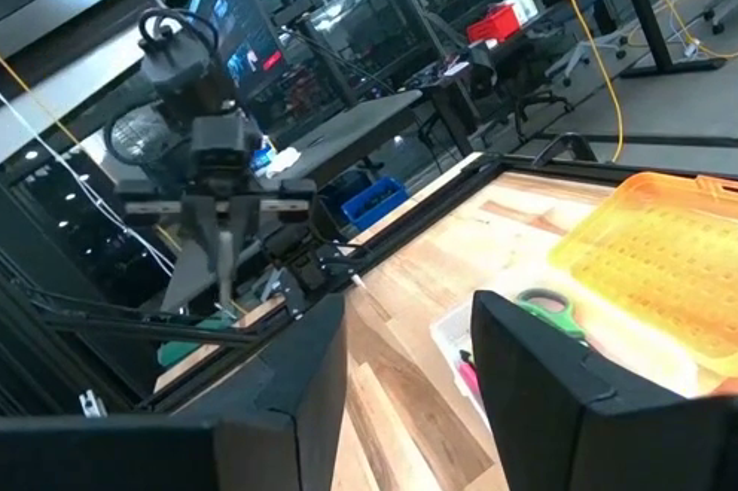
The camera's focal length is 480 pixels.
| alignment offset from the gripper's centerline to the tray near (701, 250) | Right 27 centimeters, then down 10 centimeters. |
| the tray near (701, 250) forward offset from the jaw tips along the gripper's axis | 27 centimeters. |
